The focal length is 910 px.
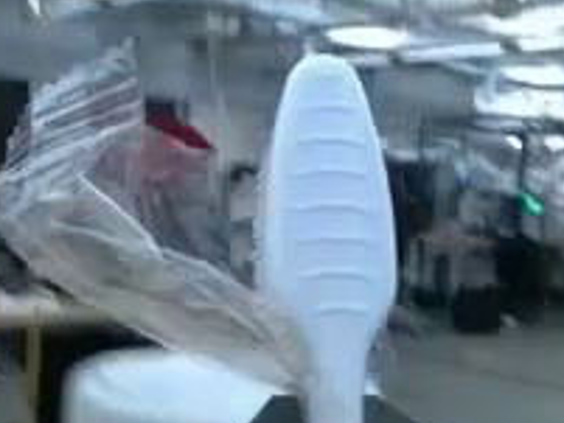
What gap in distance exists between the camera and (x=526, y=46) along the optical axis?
17.909ft

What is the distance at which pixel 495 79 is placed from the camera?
5.515m

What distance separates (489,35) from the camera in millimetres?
5479

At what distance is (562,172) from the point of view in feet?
17.915

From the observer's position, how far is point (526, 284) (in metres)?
5.497

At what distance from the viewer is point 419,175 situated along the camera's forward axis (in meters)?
5.615

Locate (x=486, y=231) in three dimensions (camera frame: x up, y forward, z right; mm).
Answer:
(-127, 5544, 1228)

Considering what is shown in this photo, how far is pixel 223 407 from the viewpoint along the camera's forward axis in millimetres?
261

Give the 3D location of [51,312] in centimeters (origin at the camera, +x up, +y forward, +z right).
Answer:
(-25.9, 227.5, -58.7)

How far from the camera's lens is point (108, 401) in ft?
0.887

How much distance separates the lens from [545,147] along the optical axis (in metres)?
5.479

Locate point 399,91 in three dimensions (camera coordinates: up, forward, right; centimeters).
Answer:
(72.1, 560.5, 70.6)
